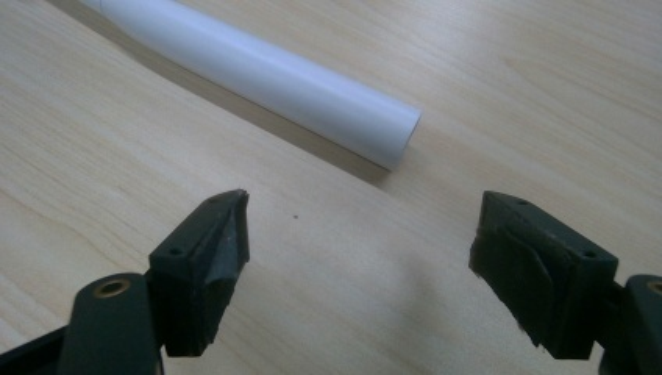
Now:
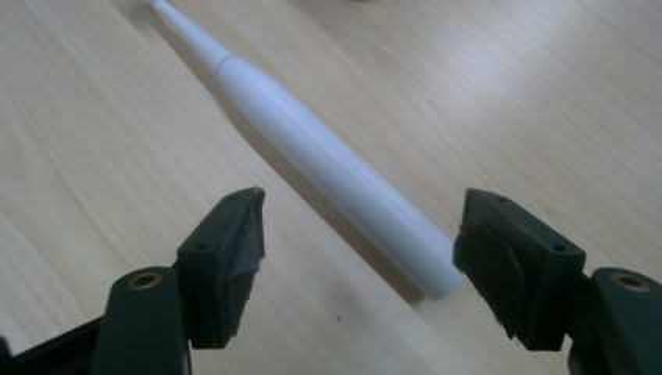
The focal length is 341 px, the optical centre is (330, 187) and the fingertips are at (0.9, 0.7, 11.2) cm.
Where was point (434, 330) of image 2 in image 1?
[404, 202]
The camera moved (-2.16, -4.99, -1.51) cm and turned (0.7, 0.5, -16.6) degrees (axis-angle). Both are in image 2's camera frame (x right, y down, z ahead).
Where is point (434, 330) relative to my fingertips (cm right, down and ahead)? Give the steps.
Same point in image 1: (404, 202)
Lens distortion: small
With the camera's turn undone = (404, 202) rotated by (-0.7, -0.5, 16.6) degrees = (393, 226)
Disparity in y = 226 - 330 = -104 px
Pixels from centre = 226 - 187 = 39 px
Depth = (focal length × move down - pixels from centre × move ahead) / disparity = (341 × (-4.99) - 39 × (-1.51)) / (-104) = (-1701.59 - (-58.89)) / (-104) = -1642.7 / (-104) = 15.8 cm
Right of the camera = (x - centre x) × depth / focal length = (434 - 330) × 15.8 / 341 = 4.8 cm
Down from the camera = (y - centre y) × depth / focal length = (330 - 187) × 15.8 / 341 = 6.6 cm
From the fingertips = (right, down, depth) - fingertips = (4.8, 6.6, 15.8) - (0.9, 0.7, 11.2) = (3.9, 5.9, 4.6) cm
Between the fingers? no
